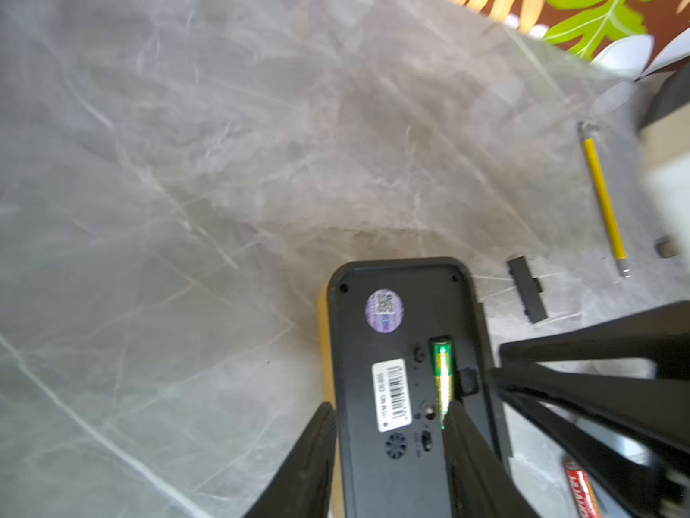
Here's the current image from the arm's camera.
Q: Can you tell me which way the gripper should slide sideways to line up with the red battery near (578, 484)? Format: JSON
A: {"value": "right"}
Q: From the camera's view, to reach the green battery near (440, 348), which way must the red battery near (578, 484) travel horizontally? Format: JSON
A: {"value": "left"}
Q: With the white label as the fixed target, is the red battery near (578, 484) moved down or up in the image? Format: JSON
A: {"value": "up"}
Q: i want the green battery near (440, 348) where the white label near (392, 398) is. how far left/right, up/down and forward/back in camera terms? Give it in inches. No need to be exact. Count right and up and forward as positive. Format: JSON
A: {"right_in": -1, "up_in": -1, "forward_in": -1}
